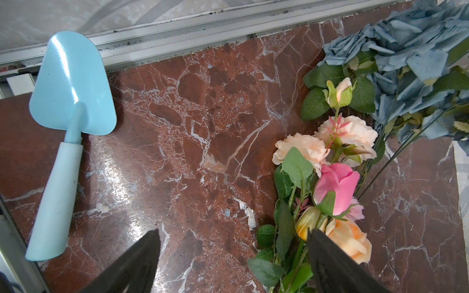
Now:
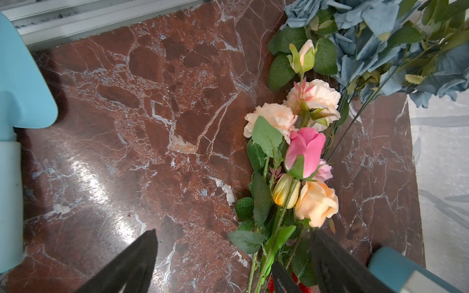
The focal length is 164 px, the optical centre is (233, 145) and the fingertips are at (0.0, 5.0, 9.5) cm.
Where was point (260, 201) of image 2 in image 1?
[284, 232]
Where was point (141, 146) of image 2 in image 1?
[177, 160]
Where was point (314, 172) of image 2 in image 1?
[346, 211]
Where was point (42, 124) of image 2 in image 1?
[103, 132]
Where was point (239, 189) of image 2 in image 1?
[261, 215]
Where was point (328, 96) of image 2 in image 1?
[364, 134]
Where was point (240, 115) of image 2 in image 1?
[270, 142]
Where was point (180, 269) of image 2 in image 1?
[194, 288]
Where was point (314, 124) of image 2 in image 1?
[346, 159]
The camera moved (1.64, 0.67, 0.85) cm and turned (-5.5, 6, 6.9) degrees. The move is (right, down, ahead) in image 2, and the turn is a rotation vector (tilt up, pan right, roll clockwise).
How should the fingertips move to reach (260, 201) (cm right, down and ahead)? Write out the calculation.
Match in image 1: (284, 232)
Lens distortion: small
Without the rotation = (284, 232) rotated by (5.5, -6, -6.9) degrees = (272, 205)
Shift in x = 272 − 260 = 12 px
Pixels from centre = 272 − 233 = 39 px
Depth = (focal length × move right − pixels from centre × move ahead) / shift = (164 × 1.64 − 39 × 0.85) / 12 = (268.96 − 33.15) / 12 = 235.81 / 12 = 19.7 cm
Right of the camera ≈ 3.2 cm
Down from the camera ≈ 6.3 cm
Offset = (right, down, depth) − fingertips = (3.2, 6.3, 19.7) − (0.0, 5.0, 9.5) = (3.2, 1.3, 10.2) cm
Between the fingers? no
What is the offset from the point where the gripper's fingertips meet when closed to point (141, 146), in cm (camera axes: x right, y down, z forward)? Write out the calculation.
Match in image 1: (177, 160)
Lens distortion: small
Without the rotation = (177, 160) rotated by (5.5, -6, -6.9) degrees = (159, 152)
Shift in x = 159 − 141 = 18 px
Pixels from centre = 159 − 233 = -74 px
Depth = (focal length × move right − pixels from centre × move ahead) / shift = (164 × 1.64 − (-74) × 0.85) / 18 = (268.96 − (-62.9)) / 18 = 331.86 / 18 = 18.4 cm
Right of the camera = (x − centre x) × depth / focal length = (141 − 233) × 18.4 / 164 = -10.3 cm
Down from the camera = (y − centre y) × depth / focal length = (146 − 145) × 18.4 / 164 = 0.1 cm
Offset = (right, down, depth) − fingertips = (-10.3, 0.1, 18.4) − (0.0, 5.0, 9.5) = (-10.3, -4.9, 8.9) cm
Between the fingers? no
